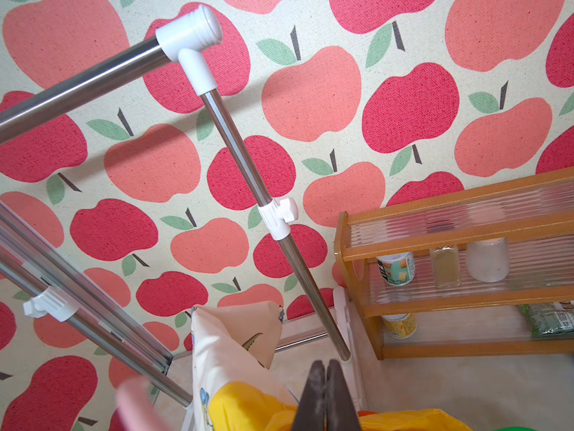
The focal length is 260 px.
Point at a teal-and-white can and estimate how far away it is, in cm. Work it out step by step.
Position in the image: (396, 265)
Endpoints: (380, 272), (414, 267)
Size in pixels = sqrt((414 - 380)^2 + (272 - 267)^2) = 34 px
Real size: about 6.2 cm
Depth = focal length * real size / size in pixels = 260 * 6.2 / 34 = 47.4 cm
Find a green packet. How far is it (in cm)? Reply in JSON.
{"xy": [562, 318], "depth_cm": 45.3}
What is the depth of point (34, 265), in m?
0.549
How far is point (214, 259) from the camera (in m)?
0.625
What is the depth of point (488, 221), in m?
0.349
